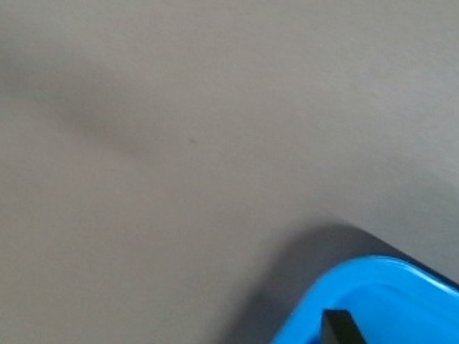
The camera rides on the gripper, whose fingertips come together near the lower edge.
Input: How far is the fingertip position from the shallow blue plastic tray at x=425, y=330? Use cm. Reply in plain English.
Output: 20.7 cm.
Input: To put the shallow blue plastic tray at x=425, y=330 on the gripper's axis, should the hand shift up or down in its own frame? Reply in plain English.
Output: It's down.
